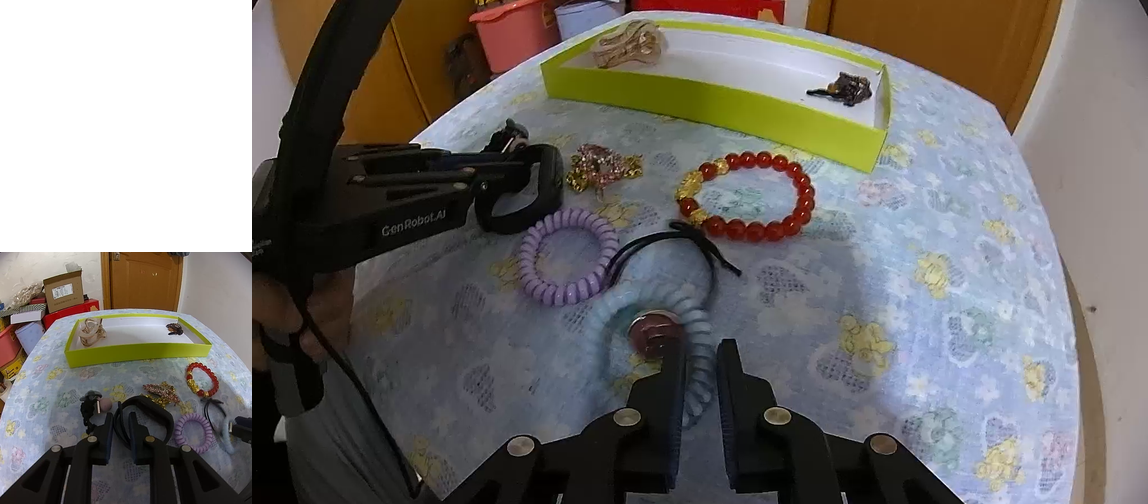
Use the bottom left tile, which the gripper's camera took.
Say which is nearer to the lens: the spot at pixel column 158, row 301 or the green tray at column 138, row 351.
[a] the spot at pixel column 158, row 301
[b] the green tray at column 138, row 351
b
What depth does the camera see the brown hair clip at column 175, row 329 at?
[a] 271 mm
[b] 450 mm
a
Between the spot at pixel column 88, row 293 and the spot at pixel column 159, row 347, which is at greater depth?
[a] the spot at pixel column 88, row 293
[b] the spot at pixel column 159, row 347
a
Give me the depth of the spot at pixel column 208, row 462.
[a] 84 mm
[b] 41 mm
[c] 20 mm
a
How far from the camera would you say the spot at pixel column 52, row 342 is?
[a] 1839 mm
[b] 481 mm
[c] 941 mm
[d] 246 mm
d
